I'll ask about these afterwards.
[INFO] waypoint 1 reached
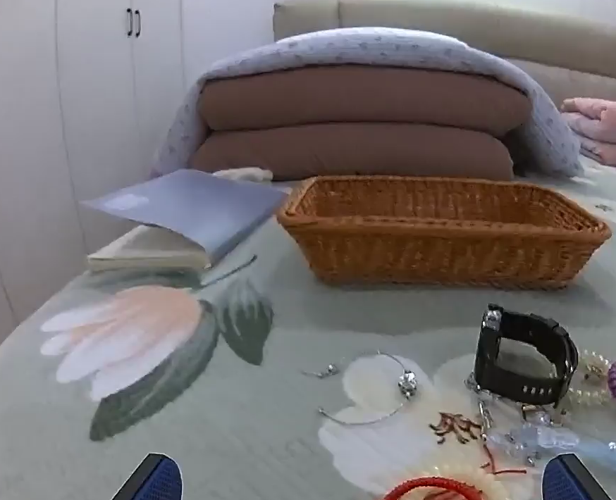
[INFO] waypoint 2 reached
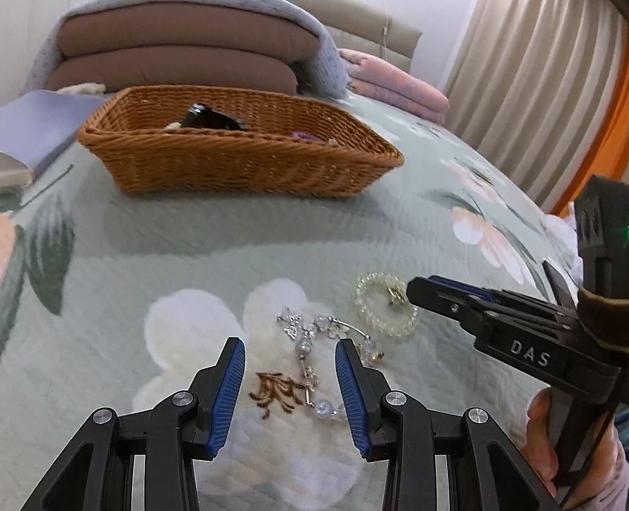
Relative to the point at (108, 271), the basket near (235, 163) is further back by 62 mm.
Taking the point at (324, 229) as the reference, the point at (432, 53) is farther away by 1447 mm.
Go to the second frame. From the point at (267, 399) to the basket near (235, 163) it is 163 mm.
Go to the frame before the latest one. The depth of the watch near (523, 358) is 253 mm.
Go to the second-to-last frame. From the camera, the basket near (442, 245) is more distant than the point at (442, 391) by 98 mm.
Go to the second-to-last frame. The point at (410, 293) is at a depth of 345 mm.
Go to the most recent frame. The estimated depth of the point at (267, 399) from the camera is 118 mm.
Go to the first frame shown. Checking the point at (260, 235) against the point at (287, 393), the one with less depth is the point at (287, 393).
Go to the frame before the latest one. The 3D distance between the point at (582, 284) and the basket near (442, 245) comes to 151 mm.
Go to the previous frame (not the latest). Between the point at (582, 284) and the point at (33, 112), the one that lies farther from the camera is the point at (33, 112).
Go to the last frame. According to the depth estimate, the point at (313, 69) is 628 mm from the camera.
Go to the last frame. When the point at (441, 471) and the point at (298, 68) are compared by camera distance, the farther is the point at (298, 68).
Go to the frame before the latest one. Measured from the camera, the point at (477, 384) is 229 mm away.
